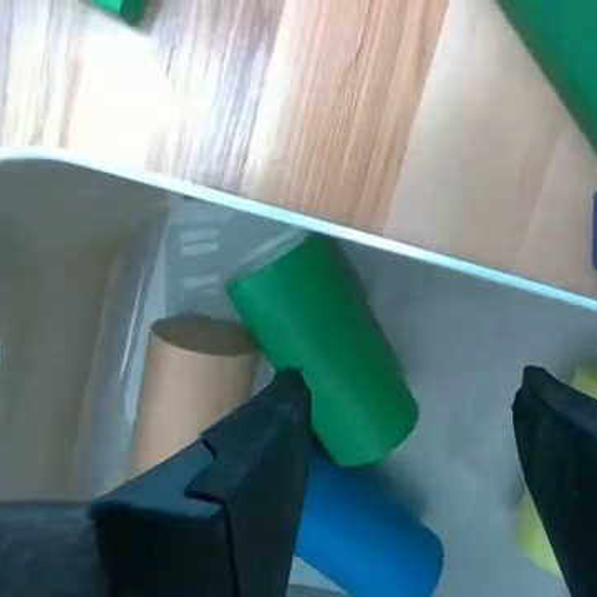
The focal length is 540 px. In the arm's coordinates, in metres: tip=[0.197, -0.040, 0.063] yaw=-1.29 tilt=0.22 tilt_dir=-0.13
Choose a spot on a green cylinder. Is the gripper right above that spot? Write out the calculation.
Green cylinder: at (310, 322)
Going straight down, the gripper lands at: (384, 349)
Offset right in the image ≈ -0.020 m
Offset up in the image ≈ 0.010 m
Image right, in the arm's axes = (cos(yaw), sin(yaw)) = (cos(-1.29), sin(-1.29)) = (0.277, -0.961)
Image up, in the arm's axes = (-sin(yaw), cos(yaw)) = (0.961, 0.277)
Move = offset right · image right + offset up · image up = -0.020 · (0.277, -0.961) + 0.010 · (0.961, 0.277) = (0.004, 0.022) m
Target = tip + move = (0.197, -0.040) + (0.004, 0.022) = (0.201, -0.018) m
Distance to move = √(0.004² + 0.022²) = 0.022 m
Lined up (within 0.02 m)? 0.022 ≥ 0.02, so no
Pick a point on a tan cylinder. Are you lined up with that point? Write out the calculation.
Tan cylinder: at (203, 354)
Going straight down, the gripper lands at: (384, 349)
Offset right in the image ≈ -0.048 m
Offset up in the image ≈ 0.002 m
Image right, in the arm's axes = (cos(yaw), sin(yaw)) = (cos(-1.29), sin(-1.29)) = (0.277, -0.961)
Image up, in the arm's axes = (-sin(yaw), cos(yaw)) = (0.961, 0.277)
Move = offset right · image right + offset up · image up = -0.048 · (0.277, -0.961) + 0.002 · (0.961, 0.277) = (-0.011, 0.047) m
Target = tip + move = (0.197, -0.040) + (-0.011, 0.047) = (0.186, 0.007) m
Distance to move = √((-0.011)² + 0.047²) = 0.048 m
Lined up (within 0.02 m)? 0.048 ≥ 0.02, so no
